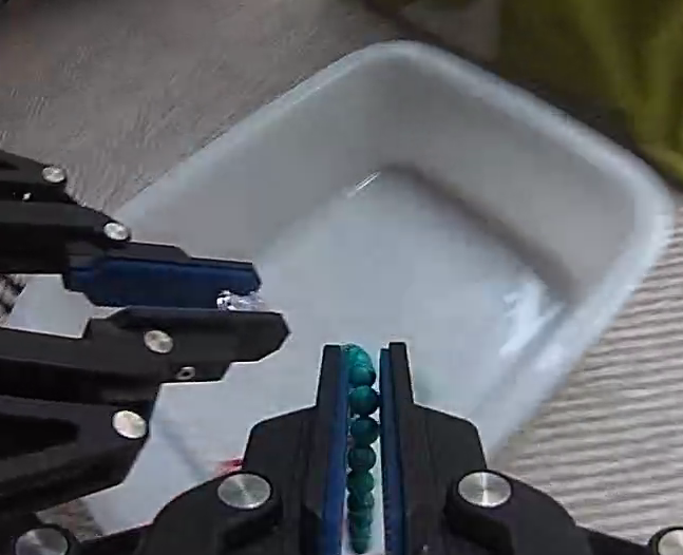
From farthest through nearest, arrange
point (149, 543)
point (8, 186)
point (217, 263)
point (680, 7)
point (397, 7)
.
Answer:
point (397, 7) → point (680, 7) → point (217, 263) → point (8, 186) → point (149, 543)

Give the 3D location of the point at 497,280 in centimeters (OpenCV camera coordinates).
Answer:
(8.6, 0.2, 35.2)

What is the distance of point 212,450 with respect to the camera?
1.048 ft

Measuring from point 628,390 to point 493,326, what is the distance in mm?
80

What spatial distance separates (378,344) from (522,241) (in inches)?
4.00

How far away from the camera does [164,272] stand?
0.177 metres

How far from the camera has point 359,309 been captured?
13.95 inches

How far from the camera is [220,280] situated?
7.49 inches

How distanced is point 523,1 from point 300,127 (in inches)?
6.67

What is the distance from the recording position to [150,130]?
18.43 inches

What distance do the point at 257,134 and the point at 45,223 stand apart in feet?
0.664

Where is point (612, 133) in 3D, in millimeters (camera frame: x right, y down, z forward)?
(181, -93, 397)

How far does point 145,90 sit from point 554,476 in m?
0.417

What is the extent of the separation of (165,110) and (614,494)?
40.7 centimetres

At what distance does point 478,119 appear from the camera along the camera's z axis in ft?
1.135

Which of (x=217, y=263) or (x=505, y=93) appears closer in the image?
(x=217, y=263)

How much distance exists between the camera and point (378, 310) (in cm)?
35.3

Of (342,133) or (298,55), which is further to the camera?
(298,55)

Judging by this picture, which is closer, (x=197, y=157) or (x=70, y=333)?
(x=70, y=333)

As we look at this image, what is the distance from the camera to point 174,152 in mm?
449

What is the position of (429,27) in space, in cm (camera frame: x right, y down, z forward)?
(6.8, -19.3, 47.3)

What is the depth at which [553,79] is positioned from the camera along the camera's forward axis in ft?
1.324

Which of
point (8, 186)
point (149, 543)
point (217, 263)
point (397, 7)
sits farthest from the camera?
point (397, 7)
